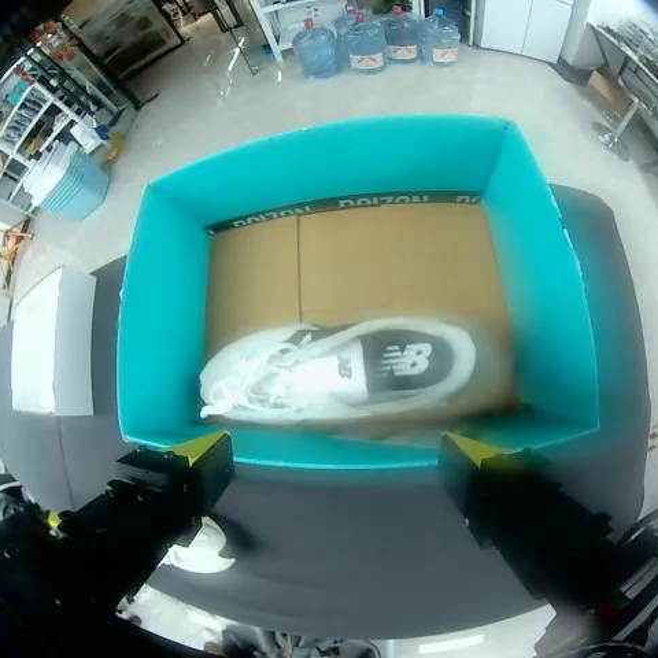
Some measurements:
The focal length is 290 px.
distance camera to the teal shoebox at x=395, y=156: 26.1 cm
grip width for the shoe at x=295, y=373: 8.2 cm
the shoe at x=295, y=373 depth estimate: 24.5 cm
